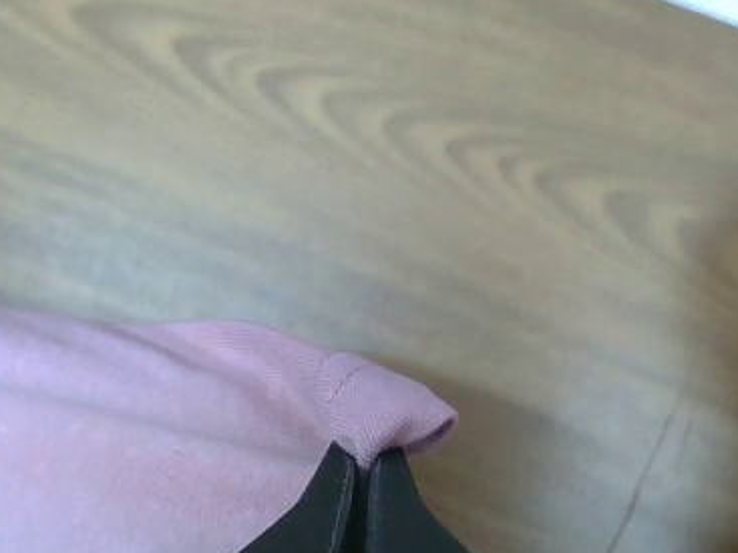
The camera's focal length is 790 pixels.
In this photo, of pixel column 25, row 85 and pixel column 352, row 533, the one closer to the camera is pixel column 352, row 533.
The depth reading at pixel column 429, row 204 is 23.1 cm.
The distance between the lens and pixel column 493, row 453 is 21.7 cm.
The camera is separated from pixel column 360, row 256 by 23.2 cm.
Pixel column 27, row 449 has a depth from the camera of 22.3 cm.
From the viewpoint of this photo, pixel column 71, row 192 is 24.9 cm away.
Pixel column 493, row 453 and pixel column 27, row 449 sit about 13.2 cm from each other.
